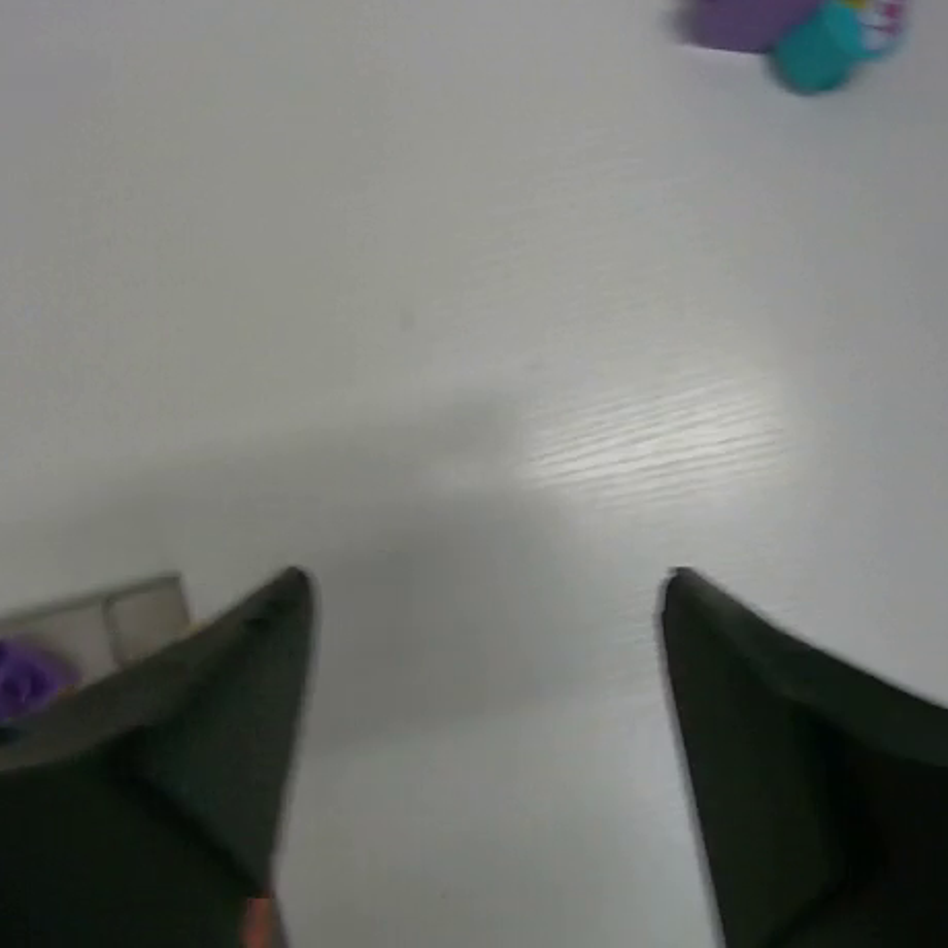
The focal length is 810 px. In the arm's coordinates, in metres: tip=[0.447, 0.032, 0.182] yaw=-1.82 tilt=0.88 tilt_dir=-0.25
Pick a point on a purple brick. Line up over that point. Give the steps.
Purple brick: at (21, 679)
Going straight down, the gripper lands at: (493, 533)
Error right in the image: about -0.188 m
Error up in the image: about -0.055 m
Image right, in the arm's axes = (cos(yaw), sin(yaw)) = (cos(-1.82), sin(-1.82)) = (-0.247, -0.969)
Image up, in the arm's axes = (-sin(yaw), cos(yaw)) = (0.969, -0.247)
Move = error right * image right + error up * image up = -0.188 * (-0.247, -0.969) + (-0.055) * (0.969, -0.247) = (-0.007, 0.196) m
Target = tip + move = (0.447, 0.032) + (-0.007, 0.196) = (0.440, 0.228) m
Distance to move = sqrt((-0.007)^2 + 0.196^2) = 0.196 m
Lined up already (within 0.02 m)? 0.196 >= 0.02, so no
